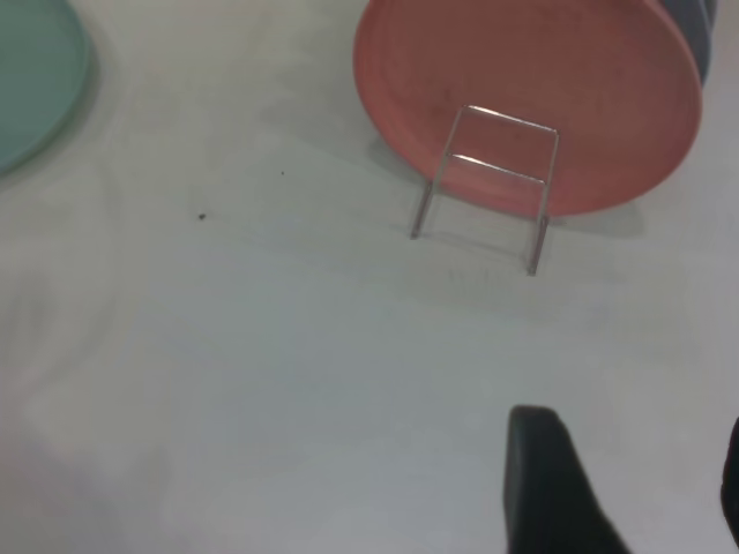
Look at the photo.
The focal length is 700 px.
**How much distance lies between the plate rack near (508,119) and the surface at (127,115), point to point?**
29 centimetres.

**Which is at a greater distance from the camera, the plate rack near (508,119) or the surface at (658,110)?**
The plate rack near (508,119).

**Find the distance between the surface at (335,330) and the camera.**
47 centimetres.

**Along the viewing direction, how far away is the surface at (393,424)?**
44 centimetres.

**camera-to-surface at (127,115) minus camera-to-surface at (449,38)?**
12 centimetres.

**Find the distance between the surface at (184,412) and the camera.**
45 centimetres.

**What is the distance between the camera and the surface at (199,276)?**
49 centimetres.

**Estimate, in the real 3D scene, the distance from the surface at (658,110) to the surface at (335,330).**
23 centimetres.

